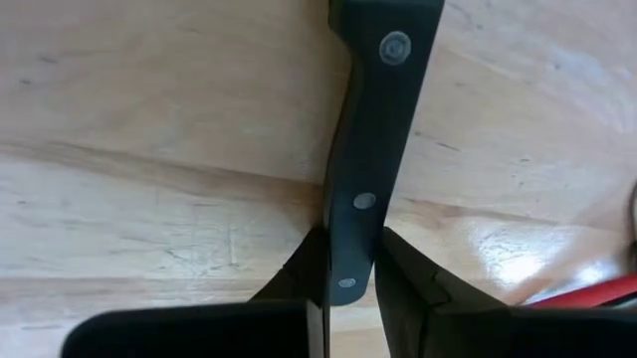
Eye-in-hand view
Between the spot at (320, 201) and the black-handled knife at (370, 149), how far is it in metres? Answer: Around 0.023 m, point to point.
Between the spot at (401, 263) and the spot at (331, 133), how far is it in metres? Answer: Around 0.037 m, point to point.
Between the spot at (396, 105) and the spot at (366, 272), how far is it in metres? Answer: Around 0.053 m, point to point.
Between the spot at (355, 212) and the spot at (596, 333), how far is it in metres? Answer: Around 0.058 m, point to point.
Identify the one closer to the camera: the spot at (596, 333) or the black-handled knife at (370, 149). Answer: The nearer one is the spot at (596, 333).
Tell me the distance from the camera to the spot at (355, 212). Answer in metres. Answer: It's roughly 0.089 m from the lens.
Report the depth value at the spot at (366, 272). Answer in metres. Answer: Looks like 0.100 m.
